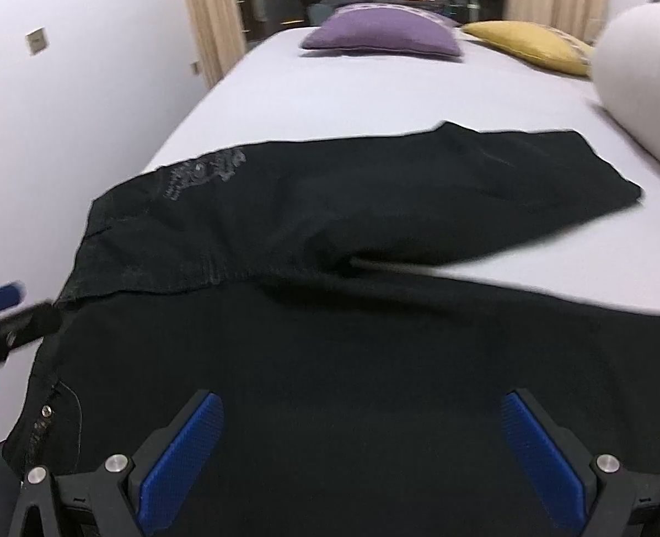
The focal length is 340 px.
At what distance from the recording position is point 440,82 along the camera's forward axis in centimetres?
61.2

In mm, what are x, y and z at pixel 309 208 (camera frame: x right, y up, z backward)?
(-18, 51, -289)

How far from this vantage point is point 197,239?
0.271m

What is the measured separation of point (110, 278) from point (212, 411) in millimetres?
214

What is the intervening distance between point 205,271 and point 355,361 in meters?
0.130

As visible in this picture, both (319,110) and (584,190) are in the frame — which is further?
(319,110)

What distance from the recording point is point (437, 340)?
201mm

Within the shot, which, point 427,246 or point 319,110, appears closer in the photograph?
point 427,246

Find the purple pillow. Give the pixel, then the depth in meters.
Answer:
(382, 35), 0.741 meters

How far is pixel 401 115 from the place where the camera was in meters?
0.498

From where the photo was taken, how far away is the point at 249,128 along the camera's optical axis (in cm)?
50.6

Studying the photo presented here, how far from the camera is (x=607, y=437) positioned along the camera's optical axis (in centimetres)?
14.3

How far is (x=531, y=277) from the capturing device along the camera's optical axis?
26.8cm

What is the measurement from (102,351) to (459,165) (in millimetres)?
376

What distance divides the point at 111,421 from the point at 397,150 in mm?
372

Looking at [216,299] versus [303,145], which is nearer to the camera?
[216,299]

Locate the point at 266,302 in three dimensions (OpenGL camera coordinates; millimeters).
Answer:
(-43, -22, -224)

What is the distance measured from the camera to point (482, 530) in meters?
0.123

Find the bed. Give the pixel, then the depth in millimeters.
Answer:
(360,92), 571 millimeters
